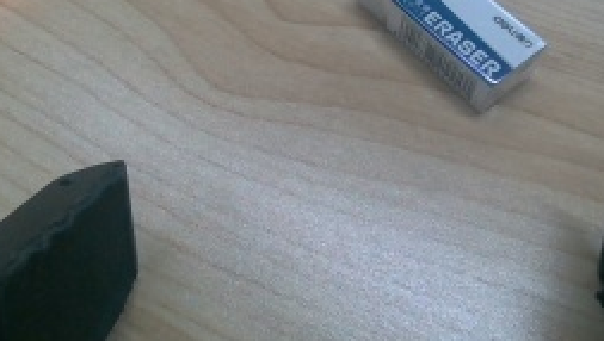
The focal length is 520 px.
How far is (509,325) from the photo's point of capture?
0.310 feet

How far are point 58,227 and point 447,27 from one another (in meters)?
0.085

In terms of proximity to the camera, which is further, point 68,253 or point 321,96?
point 321,96

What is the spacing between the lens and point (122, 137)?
0.376 feet

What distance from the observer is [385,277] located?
3.90 inches

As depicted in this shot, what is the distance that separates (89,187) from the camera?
0.077 meters

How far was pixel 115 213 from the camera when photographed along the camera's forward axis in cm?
8.0

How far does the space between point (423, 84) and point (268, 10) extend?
43 millimetres

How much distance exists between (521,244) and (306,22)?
7.1 centimetres

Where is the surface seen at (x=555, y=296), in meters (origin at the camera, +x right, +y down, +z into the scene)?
(0.048, 0.024, 0.096)

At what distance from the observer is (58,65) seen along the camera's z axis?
12.4 centimetres

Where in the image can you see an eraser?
[450, 20]

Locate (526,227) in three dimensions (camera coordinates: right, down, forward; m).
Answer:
(0.045, 0.011, 0.102)

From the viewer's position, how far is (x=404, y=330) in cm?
9.5

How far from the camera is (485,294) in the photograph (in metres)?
0.097

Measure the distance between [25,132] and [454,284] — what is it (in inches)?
3.80

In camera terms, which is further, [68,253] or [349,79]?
[349,79]
